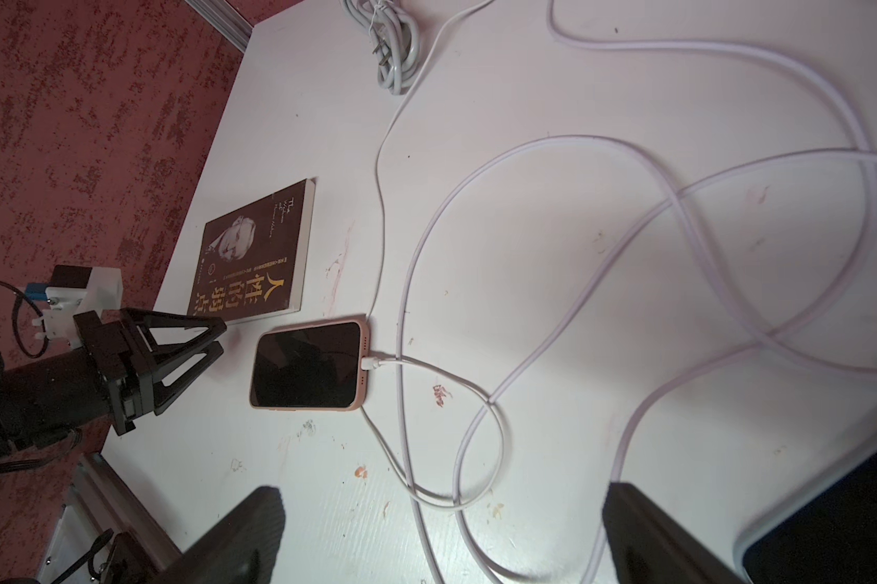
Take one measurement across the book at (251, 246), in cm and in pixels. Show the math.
Actual size: about 14.6 cm
Edge pixels: (242, 320), (257, 201)
Apparent size = sqrt((257 - 242)^2 + (320 - 201)^2) = 120 px
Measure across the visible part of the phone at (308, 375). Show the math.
Actual size: about 7.6 cm
Edge pixels: (308, 408), (309, 323)
Apparent size = sqrt((309 - 308)^2 + (408 - 323)^2) = 85 px
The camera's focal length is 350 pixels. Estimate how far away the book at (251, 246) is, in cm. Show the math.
Depth = focal length * actual size / apparent size = 350 * 14.6 / 120 = 42.6 cm
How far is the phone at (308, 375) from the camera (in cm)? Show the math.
Depth = focal length * actual size / apparent size = 350 * 7.6 / 85 = 31.3 cm
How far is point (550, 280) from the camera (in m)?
0.25
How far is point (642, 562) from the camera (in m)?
0.08
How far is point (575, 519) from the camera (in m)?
0.21
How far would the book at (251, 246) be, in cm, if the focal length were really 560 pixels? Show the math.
Depth = focal length * actual size / apparent size = 560 * 14.6 / 120 = 68.1 cm
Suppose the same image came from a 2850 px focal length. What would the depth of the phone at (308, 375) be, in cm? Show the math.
Depth = focal length * actual size / apparent size = 2850 * 7.6 / 85 = 254.8 cm
